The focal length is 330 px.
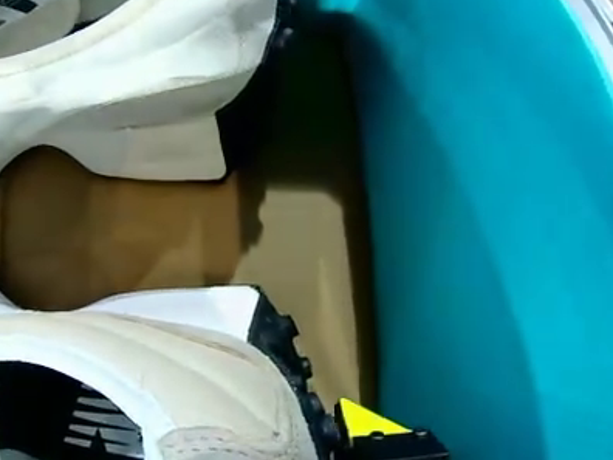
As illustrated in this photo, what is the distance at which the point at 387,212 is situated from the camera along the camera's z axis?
148mm

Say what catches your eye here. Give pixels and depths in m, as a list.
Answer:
- shoebox wall (496,206): 0.081 m

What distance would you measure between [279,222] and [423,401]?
0.344 ft

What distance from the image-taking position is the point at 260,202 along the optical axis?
6.27 inches

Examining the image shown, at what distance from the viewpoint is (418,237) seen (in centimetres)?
12.3

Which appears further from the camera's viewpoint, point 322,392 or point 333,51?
point 333,51

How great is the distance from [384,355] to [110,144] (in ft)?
0.53

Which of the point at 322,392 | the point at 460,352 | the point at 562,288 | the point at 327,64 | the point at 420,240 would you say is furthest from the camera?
the point at 327,64

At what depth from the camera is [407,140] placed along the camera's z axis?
12.8 centimetres

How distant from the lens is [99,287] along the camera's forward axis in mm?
134

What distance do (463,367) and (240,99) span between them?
0.423 feet

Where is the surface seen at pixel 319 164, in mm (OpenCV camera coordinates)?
(7, -34, 169)

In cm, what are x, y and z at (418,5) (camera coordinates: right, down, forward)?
(4.5, -9.5, 10.6)

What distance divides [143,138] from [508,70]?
134mm

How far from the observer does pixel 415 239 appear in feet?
0.41

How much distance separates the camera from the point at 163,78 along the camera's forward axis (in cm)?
8.9

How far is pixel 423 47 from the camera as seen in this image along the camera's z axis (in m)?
0.11

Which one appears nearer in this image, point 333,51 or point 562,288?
point 562,288
